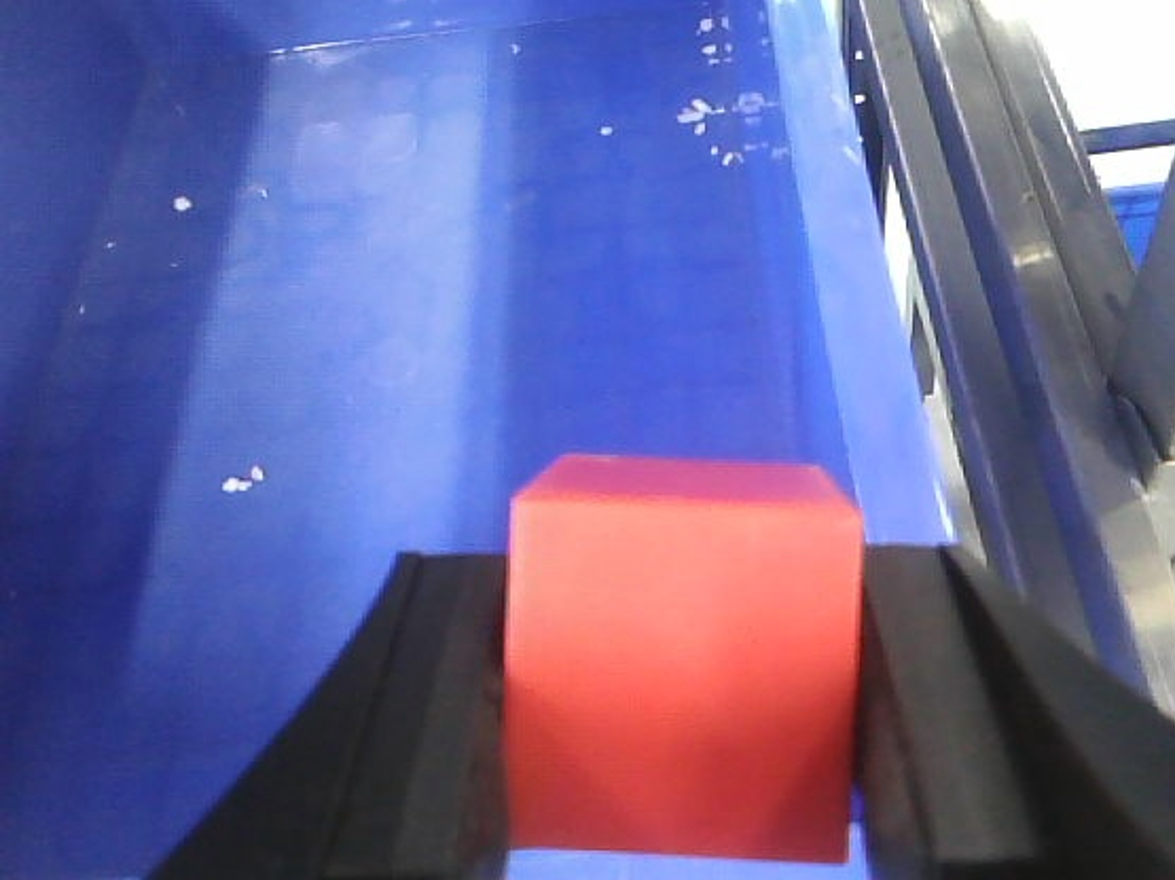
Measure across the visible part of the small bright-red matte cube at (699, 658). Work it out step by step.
True span ≈ 3.3 cm
Edge pixels: (504, 649), (857, 667)
Span in pixels = √((857 − 504)² + (667 − 649)²) = 353 px
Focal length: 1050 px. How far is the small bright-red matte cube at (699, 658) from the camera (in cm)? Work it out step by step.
Distance from the camera = focal length × true span ÷ span in pixels = 1050 × 3.3 ÷ 353 = 9.8 cm
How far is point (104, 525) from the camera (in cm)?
40.7
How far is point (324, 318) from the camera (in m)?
0.459
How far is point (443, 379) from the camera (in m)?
0.435
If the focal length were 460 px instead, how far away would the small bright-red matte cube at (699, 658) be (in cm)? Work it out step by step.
Distance from the camera = focal length × true span ÷ span in pixels = 460 × 3.3 ÷ 353 = 4.3 cm
